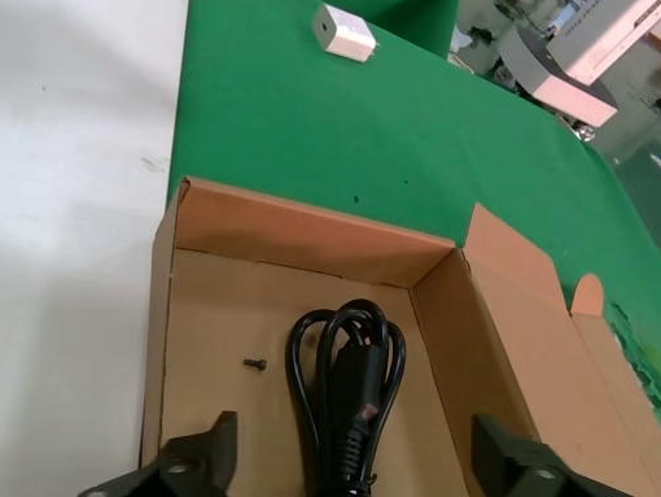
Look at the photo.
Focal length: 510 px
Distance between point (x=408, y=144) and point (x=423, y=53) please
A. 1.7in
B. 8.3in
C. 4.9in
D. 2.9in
B
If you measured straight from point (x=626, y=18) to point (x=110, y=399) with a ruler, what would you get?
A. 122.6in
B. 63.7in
A
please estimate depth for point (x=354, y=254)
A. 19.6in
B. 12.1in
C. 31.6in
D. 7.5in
B
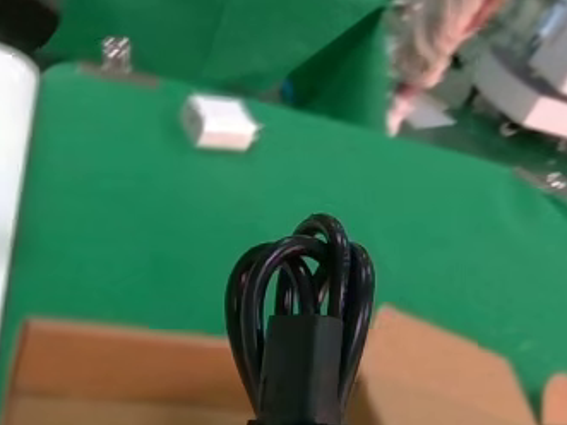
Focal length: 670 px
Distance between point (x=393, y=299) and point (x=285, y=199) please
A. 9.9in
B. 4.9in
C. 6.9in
B
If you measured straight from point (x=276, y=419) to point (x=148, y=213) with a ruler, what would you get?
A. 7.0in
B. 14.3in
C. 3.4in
B
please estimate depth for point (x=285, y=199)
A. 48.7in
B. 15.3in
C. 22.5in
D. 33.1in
C
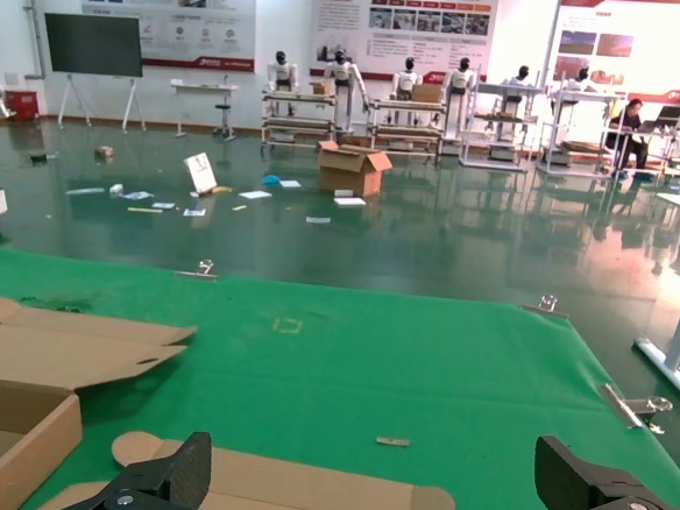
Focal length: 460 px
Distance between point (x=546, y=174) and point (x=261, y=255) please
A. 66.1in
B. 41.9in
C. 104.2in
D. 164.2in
D
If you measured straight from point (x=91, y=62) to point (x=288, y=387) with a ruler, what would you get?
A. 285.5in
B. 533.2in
A
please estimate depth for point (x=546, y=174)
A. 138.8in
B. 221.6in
B
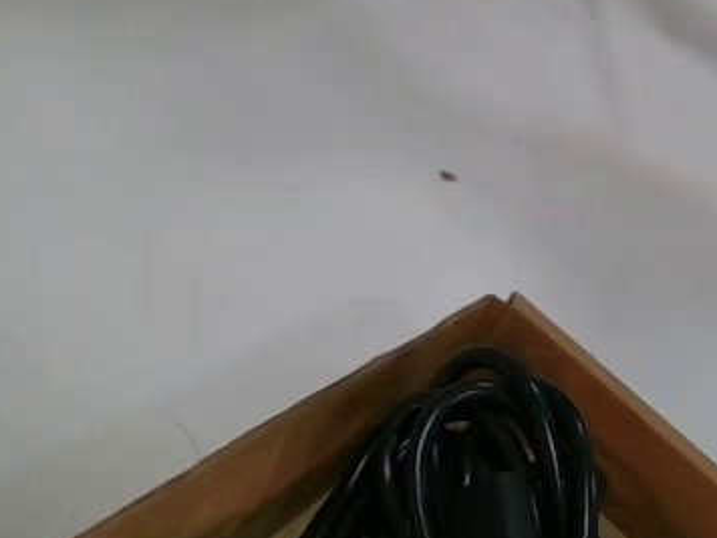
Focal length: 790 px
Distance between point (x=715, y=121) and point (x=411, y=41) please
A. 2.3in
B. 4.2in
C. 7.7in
C
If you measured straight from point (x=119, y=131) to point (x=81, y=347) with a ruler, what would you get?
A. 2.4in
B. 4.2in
B
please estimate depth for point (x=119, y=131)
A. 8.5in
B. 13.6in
B
